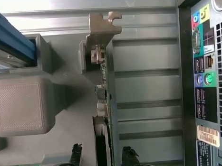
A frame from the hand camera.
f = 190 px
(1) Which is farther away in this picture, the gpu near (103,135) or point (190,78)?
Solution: Point (190,78)
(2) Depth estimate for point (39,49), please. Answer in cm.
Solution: 18.5 centimetres
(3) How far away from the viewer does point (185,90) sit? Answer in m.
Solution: 0.232 metres
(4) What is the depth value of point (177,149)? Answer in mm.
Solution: 244 millimetres
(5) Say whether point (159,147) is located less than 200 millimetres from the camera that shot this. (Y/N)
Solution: N
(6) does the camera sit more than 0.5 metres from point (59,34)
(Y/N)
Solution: N
